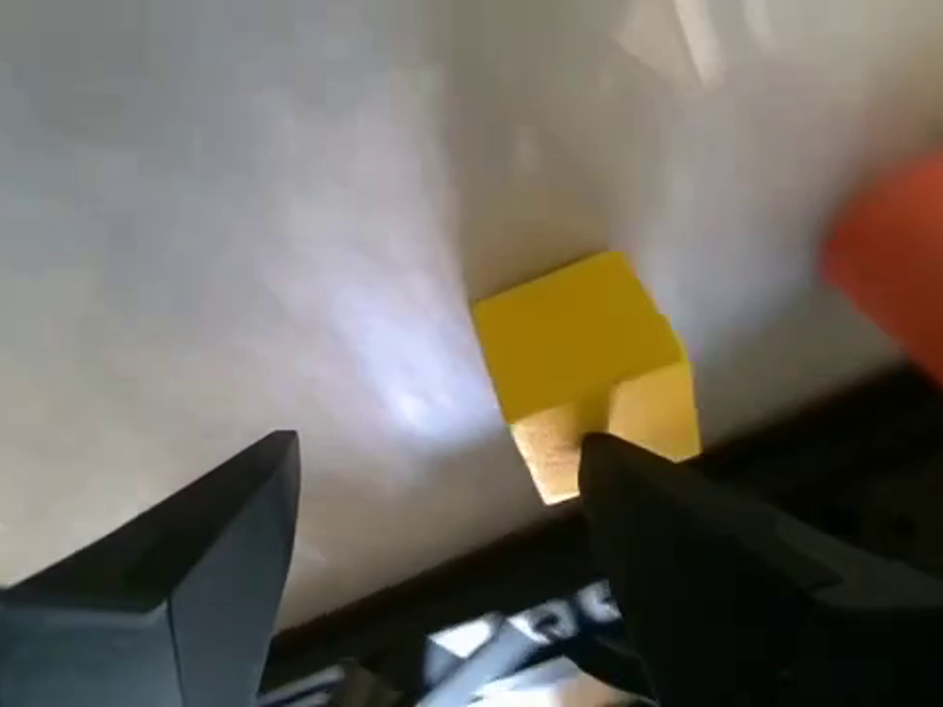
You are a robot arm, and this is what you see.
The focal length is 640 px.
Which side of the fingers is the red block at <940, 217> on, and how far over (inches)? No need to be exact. right 3in
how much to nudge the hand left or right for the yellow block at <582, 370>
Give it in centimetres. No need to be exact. right 2cm
